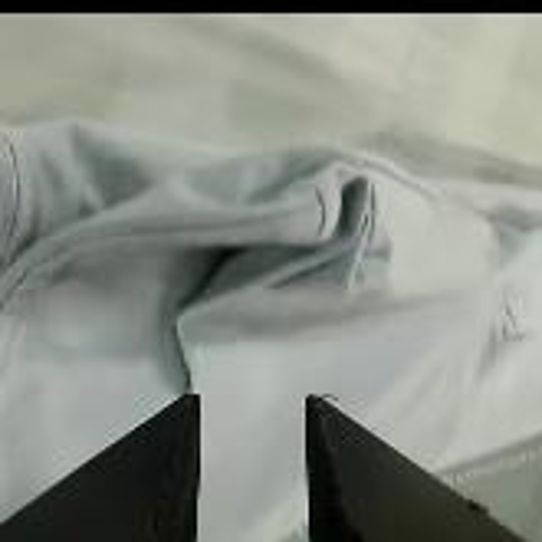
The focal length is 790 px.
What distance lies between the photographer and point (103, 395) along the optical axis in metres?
0.23

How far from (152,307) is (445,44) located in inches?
6.19

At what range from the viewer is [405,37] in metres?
0.29

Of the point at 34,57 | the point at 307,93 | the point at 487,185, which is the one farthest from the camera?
the point at 487,185

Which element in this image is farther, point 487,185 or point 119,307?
point 487,185

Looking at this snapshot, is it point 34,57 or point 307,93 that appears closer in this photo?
point 34,57

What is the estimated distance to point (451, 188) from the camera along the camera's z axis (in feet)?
1.12

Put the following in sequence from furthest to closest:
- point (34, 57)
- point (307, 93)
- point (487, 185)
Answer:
1. point (487, 185)
2. point (307, 93)
3. point (34, 57)

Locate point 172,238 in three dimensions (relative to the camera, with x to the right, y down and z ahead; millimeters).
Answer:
(-28, -9, 227)

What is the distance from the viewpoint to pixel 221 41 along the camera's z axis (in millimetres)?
228

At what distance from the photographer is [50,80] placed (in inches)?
7.64

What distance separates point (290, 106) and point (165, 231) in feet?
0.21

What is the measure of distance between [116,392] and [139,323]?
2.2cm

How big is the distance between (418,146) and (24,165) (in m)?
0.17

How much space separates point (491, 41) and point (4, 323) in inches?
9.00

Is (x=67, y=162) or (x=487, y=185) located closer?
(x=67, y=162)

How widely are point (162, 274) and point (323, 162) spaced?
0.07 metres

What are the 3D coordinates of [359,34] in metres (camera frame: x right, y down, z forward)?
(0.030, -0.080, 0.269)

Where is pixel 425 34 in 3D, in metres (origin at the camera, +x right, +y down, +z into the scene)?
(0.057, -0.087, 0.295)

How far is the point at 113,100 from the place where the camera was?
0.21 m

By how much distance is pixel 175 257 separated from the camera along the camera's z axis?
23.7 cm

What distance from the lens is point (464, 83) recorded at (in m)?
0.32

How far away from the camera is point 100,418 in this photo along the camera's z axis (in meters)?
0.23
